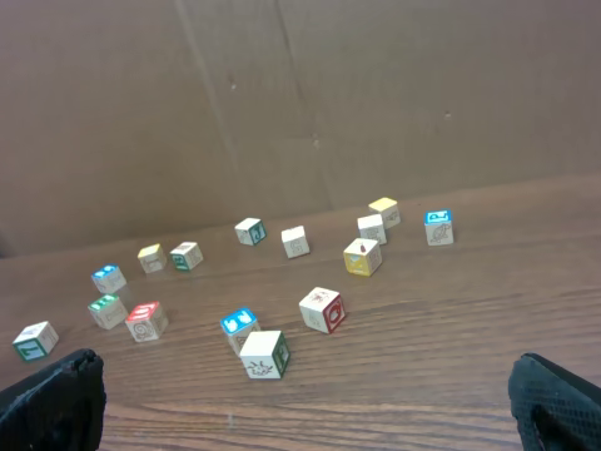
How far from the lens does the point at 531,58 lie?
1.612ft

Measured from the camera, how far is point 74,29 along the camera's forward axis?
64.1 centimetres

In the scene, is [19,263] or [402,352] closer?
[402,352]

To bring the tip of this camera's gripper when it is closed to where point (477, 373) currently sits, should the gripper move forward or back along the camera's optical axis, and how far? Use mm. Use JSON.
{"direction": "forward", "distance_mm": 205}

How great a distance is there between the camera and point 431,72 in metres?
0.53

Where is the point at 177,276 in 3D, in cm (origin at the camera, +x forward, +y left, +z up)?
(59.2, 17.6, -7.3)

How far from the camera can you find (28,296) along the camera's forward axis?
26.78 inches

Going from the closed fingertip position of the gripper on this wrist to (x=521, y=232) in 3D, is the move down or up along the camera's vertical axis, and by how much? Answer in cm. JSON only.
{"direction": "up", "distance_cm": 2.7}

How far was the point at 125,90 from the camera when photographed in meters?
0.67

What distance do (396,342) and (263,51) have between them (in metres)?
0.43

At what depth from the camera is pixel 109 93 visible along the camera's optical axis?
26.73 inches

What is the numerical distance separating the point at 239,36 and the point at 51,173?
50.4cm

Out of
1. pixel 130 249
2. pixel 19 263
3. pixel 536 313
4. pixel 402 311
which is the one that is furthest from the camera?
pixel 19 263

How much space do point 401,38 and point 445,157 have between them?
0.17m

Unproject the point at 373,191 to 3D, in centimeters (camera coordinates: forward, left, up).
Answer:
(62.8, -11.5, 5.3)

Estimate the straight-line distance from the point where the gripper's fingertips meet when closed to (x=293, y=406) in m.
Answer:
0.25

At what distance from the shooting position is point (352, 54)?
0.54m

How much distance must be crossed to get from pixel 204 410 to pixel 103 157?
0.56 meters

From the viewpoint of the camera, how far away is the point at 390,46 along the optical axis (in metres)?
0.53

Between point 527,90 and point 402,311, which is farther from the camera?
point 527,90

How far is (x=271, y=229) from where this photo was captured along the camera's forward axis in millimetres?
646

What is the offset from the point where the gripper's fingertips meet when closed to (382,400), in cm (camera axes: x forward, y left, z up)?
(21.0, -5.9, -9.8)

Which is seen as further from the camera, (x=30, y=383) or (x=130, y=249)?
(x=130, y=249)

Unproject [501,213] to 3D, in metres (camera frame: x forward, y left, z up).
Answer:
(0.497, -0.252, 0.015)

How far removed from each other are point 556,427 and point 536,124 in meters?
0.55

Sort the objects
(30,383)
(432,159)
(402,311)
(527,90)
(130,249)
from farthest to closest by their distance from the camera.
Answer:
1. (130,249)
2. (432,159)
3. (527,90)
4. (402,311)
5. (30,383)

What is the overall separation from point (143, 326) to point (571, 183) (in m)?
0.56
